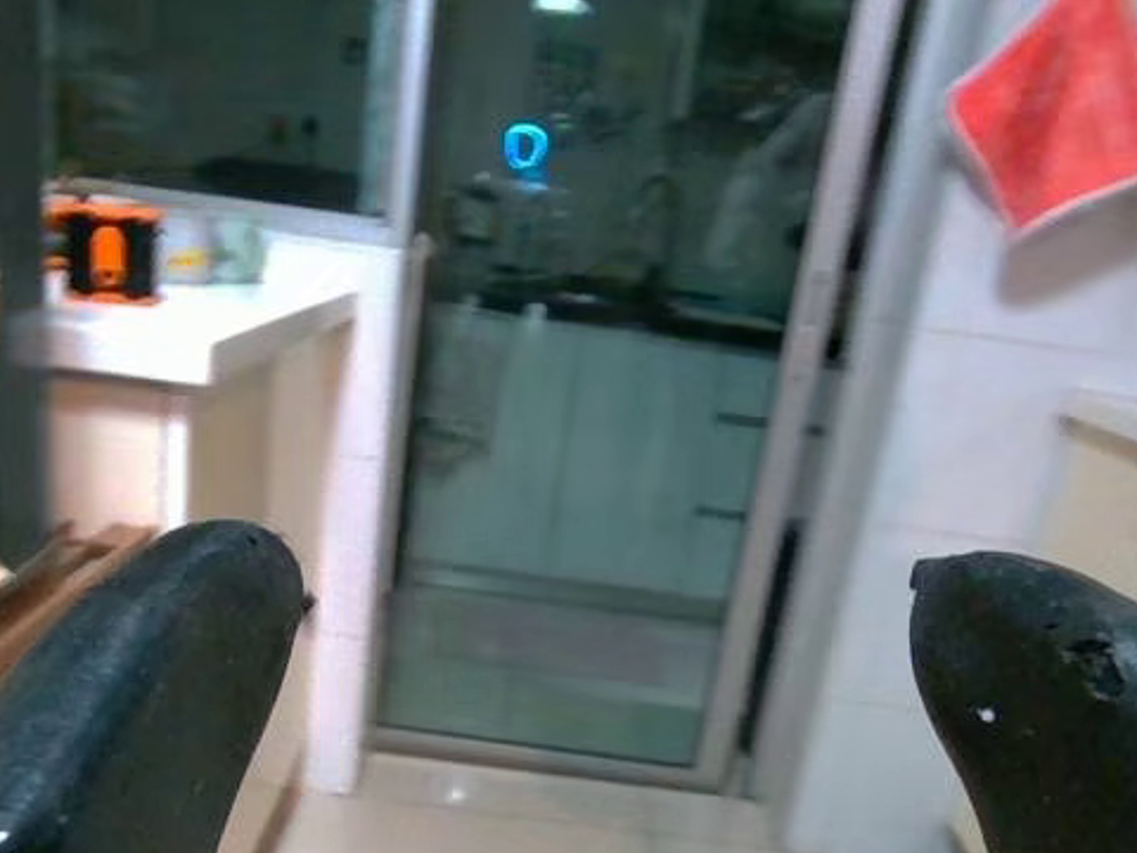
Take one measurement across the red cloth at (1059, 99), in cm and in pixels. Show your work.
Actual size: about 20.1 cm
Opposite edges: (1028, 26), (1101, 195)
Apparent size = sqrt((1101 - 1028)^2 + (195 - 26)^2) = 184 px
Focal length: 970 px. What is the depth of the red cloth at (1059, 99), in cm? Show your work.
Distance from the camera = focal length * actual size / apparent size = 970 * 20.1 / 184 = 106.0 cm
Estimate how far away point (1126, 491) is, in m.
1.077
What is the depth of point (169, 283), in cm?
99.5
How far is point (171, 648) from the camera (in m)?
0.074
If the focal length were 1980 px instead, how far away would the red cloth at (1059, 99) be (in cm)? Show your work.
Distance from the camera = focal length * actual size / apparent size = 1980 * 20.1 / 184 = 216.3 cm
